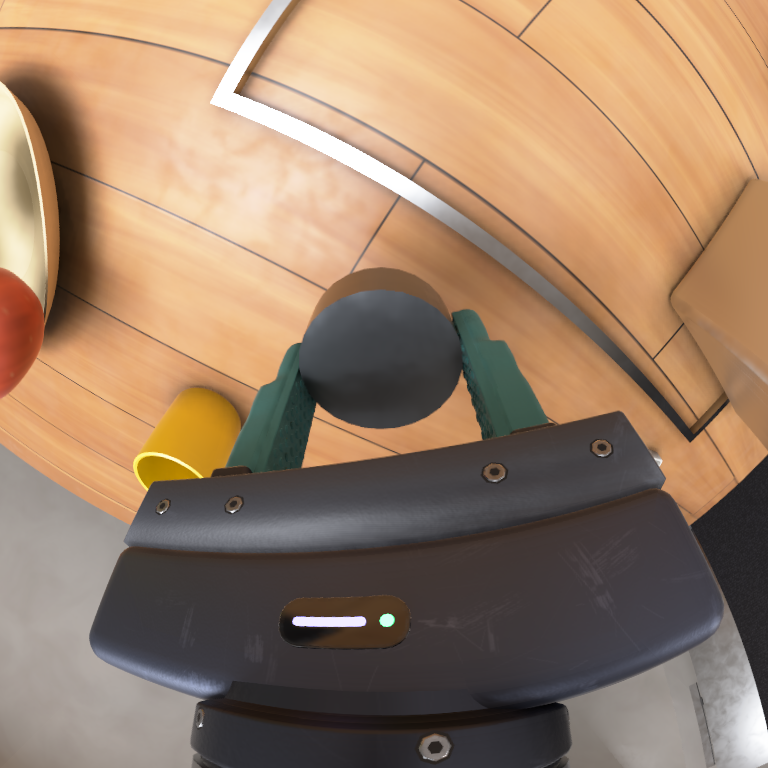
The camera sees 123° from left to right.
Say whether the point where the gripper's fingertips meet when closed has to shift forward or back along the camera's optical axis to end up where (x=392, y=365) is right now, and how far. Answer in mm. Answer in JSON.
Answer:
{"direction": "back", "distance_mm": 23}

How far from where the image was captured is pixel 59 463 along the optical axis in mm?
404

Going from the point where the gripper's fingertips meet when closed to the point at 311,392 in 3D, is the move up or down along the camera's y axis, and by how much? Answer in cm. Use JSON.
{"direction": "down", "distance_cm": 2.0}

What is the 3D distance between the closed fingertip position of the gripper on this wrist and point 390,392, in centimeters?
2.5

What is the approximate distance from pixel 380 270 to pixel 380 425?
0.062m

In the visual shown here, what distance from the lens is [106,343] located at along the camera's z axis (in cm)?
28.4

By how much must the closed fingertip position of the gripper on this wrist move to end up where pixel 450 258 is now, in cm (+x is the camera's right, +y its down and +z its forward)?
(4.9, -7.6, 9.7)

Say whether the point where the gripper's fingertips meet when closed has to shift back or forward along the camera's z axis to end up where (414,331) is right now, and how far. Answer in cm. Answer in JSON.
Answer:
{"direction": "back", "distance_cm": 3.1}

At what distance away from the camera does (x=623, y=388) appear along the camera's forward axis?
320 millimetres

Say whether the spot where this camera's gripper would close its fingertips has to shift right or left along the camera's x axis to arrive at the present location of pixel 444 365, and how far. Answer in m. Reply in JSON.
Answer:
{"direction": "right", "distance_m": 0.022}

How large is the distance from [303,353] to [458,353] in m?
0.055

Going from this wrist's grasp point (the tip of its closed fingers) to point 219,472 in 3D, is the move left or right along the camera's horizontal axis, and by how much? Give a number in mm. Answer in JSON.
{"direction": "left", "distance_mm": 44}

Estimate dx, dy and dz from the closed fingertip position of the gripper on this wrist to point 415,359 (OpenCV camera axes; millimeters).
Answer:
(11, 7, -24)

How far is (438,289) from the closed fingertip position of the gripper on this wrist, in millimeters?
132

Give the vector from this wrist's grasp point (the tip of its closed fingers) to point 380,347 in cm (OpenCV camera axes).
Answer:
(-0.1, 0.4, -2.7)

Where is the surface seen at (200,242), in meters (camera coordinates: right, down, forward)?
(-0.141, -0.109, 0.236)

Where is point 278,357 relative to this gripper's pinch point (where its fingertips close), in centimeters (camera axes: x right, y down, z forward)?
(-9.0, -0.7, 14.6)

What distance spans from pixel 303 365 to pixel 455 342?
55 mm

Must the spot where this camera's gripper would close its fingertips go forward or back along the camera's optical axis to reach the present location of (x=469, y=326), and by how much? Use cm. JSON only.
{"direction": "back", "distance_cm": 2.4}

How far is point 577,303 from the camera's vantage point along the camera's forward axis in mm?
267
